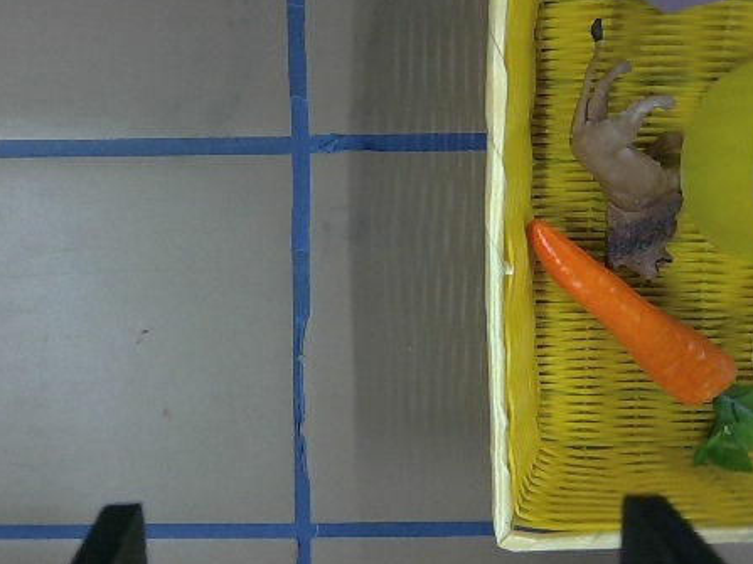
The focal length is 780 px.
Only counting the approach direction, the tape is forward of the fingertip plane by 22 cm.
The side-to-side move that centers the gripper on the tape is 18 cm to the right.
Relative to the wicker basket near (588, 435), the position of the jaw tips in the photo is lower.
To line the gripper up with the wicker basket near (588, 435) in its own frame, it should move 14 cm to the right and 9 cm down.
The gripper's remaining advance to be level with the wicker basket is 28 cm.
